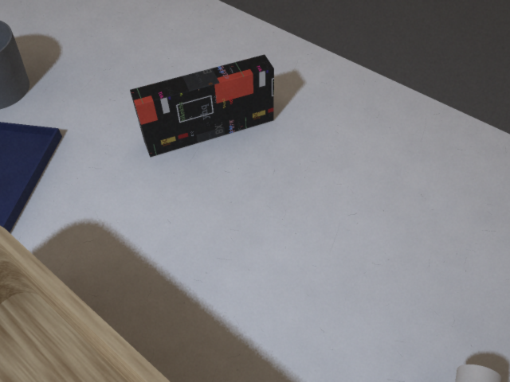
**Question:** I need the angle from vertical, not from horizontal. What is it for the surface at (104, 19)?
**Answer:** 90 degrees

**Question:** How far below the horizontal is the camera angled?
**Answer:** 52 degrees

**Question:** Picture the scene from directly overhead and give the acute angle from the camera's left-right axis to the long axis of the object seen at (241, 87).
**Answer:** 22 degrees

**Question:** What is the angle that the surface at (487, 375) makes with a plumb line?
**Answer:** 84 degrees

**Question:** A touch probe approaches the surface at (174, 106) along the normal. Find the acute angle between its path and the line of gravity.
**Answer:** 90 degrees

